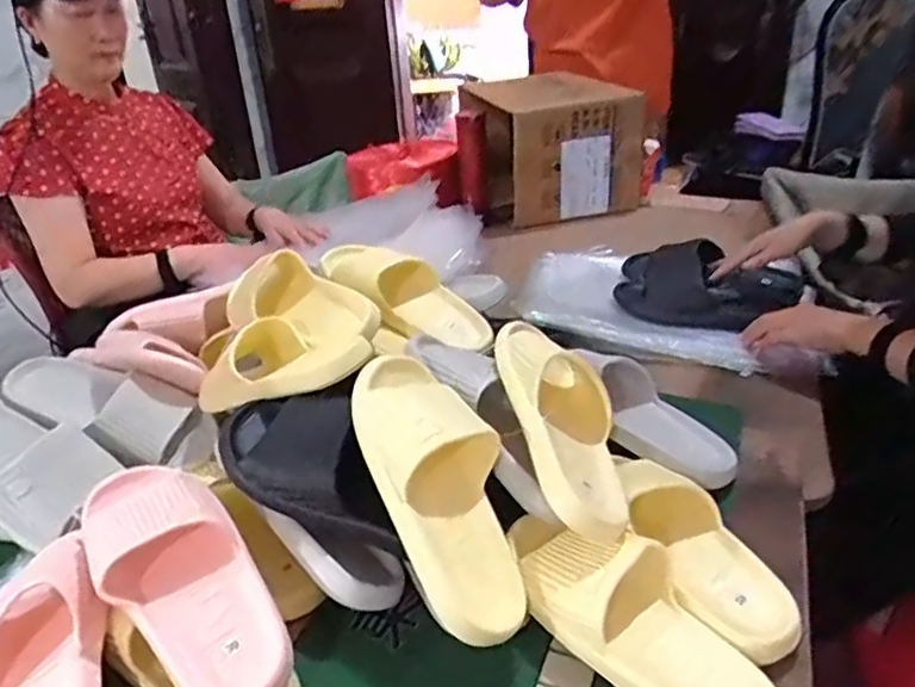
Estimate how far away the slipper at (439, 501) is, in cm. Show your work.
Edges: (386, 355), (506, 642)
Actual size across the line of sight ≈ 26.4 cm
Size in pixels = sqrt((506 - 386)^2 + (642 - 355)^2) = 311 px
Focal length ≈ 690 px
Depth = focal length * actual size / size in pixels = 690 * 26.4 / 311 = 58.6 cm
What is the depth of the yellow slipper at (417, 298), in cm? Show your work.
Edges: (345, 245), (480, 352)
Actual size across the line of sight ≈ 21.9 cm
Size in pixels = sqrt((480 - 345)^2 + (352 - 245)^2) = 172 px
Depth = focal length * actual size / size in pixels = 690 * 21.9 / 172 = 87.9 cm
